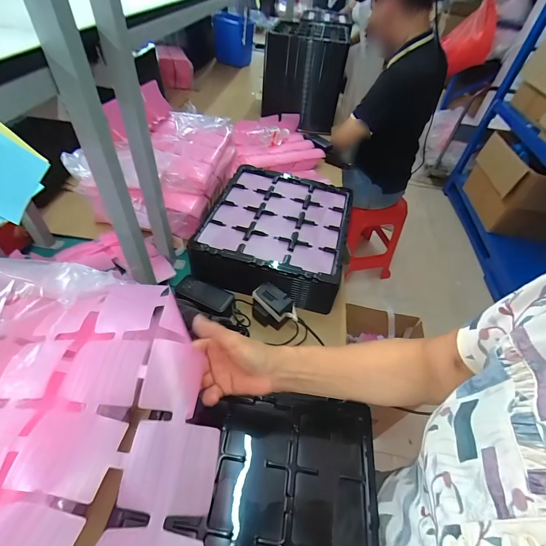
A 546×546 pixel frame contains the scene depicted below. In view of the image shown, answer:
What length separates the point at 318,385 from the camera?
39.1 cm

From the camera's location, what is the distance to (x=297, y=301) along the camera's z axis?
0.68m

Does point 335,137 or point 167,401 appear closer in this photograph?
point 167,401

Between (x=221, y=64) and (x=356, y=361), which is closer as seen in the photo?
(x=356, y=361)

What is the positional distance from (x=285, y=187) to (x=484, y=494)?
0.74 meters

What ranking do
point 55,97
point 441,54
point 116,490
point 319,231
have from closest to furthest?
1. point 116,490
2. point 55,97
3. point 319,231
4. point 441,54

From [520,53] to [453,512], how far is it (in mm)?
2195

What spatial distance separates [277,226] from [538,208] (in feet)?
4.79

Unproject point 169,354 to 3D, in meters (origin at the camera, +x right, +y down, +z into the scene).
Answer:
(-0.118, 0.092, 0.344)

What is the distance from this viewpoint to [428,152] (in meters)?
2.17

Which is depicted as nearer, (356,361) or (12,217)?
(12,217)

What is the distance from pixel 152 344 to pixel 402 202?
4.355ft

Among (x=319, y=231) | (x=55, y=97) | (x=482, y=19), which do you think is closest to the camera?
(x=55, y=97)

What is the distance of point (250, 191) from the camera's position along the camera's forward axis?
2.650 feet

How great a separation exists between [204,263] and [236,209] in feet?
0.60

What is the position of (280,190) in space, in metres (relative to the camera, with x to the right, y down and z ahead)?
(0.020, -0.222, 0.813)

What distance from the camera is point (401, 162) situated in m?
1.30

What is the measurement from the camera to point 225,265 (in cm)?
64.7

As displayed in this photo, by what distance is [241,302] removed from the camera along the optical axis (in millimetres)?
654

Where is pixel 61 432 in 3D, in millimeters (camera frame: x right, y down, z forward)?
(-216, 162, 309)

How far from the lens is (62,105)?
364 mm

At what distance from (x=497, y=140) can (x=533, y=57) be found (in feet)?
1.24

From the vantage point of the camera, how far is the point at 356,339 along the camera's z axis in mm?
1121
